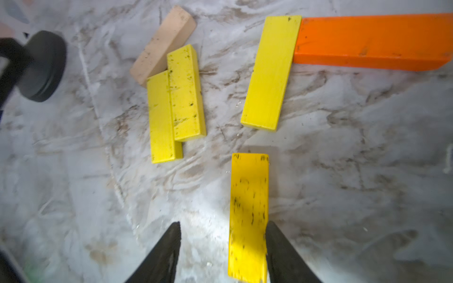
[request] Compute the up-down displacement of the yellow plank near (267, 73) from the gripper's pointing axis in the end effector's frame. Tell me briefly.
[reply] Moving 3.0 inches up aligns it.
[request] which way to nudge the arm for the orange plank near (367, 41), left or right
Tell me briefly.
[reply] I'd say right.
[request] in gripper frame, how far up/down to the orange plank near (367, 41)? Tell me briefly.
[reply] Move the gripper 3.8 inches up.
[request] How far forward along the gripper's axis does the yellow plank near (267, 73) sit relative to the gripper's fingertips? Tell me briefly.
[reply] Close to 3.1 inches.
